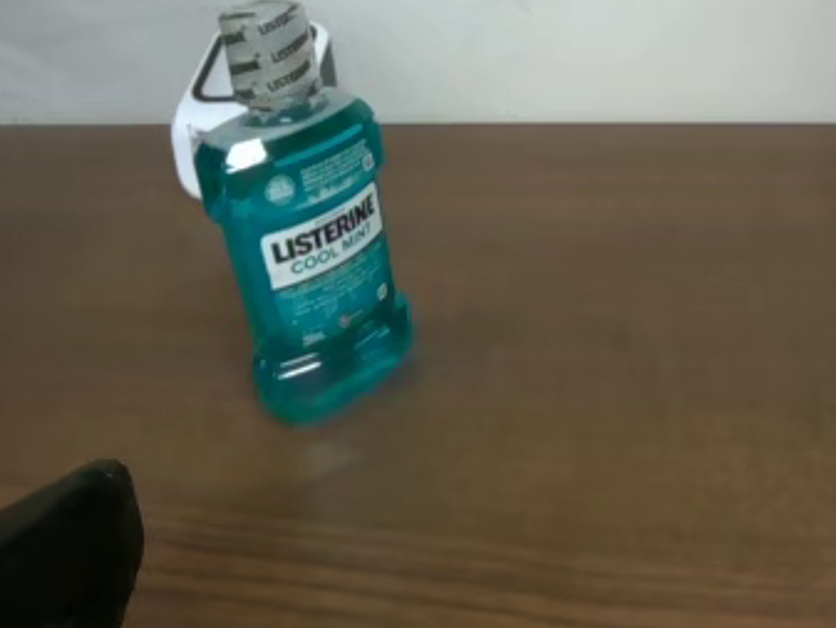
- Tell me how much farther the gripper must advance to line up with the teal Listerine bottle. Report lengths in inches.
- about 8.7 inches
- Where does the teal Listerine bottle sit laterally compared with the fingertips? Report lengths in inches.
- left: 3.6 inches
